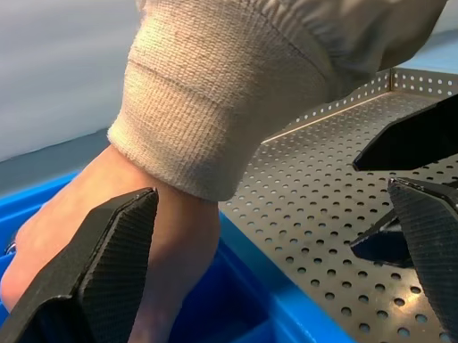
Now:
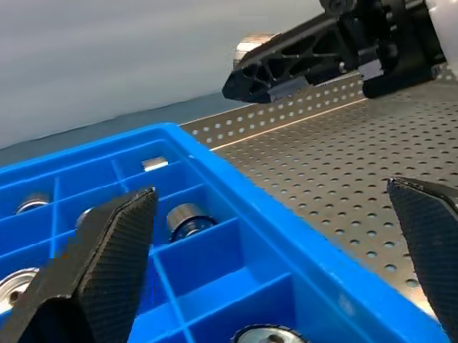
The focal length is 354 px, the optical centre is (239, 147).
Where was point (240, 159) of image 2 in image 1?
hidden
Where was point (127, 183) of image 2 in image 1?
hidden
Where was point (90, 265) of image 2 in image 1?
on the gripper
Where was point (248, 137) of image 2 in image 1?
hidden
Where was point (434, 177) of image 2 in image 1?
hidden
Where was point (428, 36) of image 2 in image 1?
moved
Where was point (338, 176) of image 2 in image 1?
[318, 196]
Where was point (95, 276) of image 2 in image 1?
on the gripper
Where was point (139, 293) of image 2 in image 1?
on the gripper
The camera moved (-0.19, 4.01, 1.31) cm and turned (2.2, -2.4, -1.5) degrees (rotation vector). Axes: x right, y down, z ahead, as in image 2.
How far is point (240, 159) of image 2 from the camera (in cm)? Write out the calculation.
Same point in image 1: hidden, so can't triangulate
Depth: about 43.0 cm
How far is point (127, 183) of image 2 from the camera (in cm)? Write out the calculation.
Same point in image 1: hidden, so can't triangulate
Depth: about 25.8 cm
